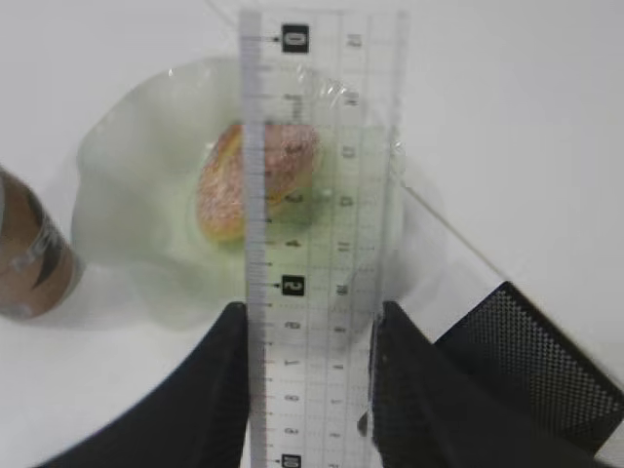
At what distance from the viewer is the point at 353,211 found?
101 mm

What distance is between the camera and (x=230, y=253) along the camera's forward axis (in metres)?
0.33

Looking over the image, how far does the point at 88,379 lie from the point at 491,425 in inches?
10.89

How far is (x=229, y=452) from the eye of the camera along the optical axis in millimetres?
89

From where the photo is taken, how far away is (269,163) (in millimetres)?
97

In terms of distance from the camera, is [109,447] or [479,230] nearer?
[109,447]

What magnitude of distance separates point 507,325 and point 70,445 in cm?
24.7

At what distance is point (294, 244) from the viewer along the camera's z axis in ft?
0.34

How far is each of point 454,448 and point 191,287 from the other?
27.5cm

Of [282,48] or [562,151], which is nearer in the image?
[282,48]

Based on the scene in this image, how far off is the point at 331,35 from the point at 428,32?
1.380ft

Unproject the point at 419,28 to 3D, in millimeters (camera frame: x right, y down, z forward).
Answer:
(103, -182, 470)

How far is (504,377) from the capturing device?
0.28 m

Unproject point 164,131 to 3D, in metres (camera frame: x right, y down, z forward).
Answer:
(-0.110, -0.062, 0.354)

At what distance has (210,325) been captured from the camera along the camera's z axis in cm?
30.6

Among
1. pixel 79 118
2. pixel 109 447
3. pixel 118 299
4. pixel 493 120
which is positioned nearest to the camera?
pixel 109 447

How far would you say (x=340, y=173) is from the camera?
0.323 ft

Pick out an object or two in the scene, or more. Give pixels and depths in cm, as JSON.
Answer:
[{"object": "ruler", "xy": [317, 235], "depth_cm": 10.2}]
